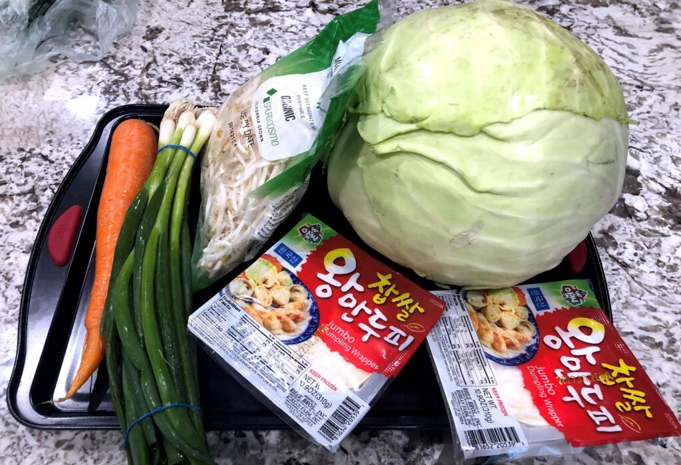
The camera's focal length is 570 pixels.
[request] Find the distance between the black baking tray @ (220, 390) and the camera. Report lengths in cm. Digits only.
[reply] 42.7
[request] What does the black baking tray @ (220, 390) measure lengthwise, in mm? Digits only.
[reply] 455
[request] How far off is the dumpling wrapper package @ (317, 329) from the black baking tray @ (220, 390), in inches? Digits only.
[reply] 3.5
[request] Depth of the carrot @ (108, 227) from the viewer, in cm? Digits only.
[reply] 47.5
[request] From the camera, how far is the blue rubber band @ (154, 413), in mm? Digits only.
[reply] 372
